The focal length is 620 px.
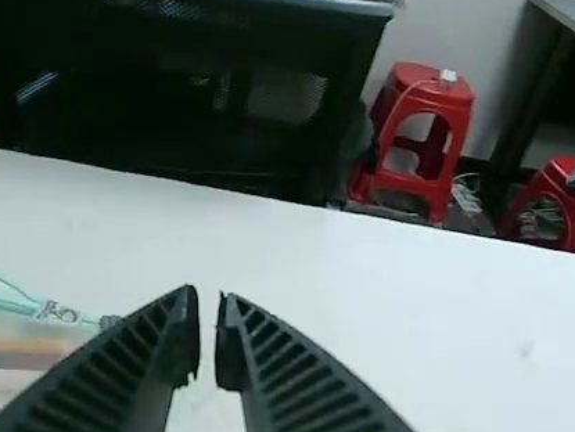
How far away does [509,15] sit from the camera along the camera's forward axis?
214.0 cm

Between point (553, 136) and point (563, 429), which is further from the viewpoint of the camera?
point (553, 136)

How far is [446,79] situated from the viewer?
195.1 centimetres

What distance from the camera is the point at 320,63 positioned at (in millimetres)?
654

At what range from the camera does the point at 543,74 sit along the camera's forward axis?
2.082 meters

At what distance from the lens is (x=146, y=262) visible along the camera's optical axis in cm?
45.9

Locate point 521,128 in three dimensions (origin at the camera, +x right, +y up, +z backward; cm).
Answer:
(78.9, 29.9, -218.2)

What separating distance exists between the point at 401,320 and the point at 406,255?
0.273 feet

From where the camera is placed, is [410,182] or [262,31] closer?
[262,31]

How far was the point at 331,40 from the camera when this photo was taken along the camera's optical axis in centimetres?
62.7

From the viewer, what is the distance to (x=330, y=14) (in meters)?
0.601

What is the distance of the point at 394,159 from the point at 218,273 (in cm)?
164.9

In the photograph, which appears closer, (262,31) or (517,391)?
(517,391)

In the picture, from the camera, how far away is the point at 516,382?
0.457m

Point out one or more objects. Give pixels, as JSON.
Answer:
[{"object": "mesh chair", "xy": [157, 50]}]

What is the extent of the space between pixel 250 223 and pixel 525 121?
186.1cm

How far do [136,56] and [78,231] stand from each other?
9.97 inches

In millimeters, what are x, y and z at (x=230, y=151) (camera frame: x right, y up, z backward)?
(-67, 77, -737)
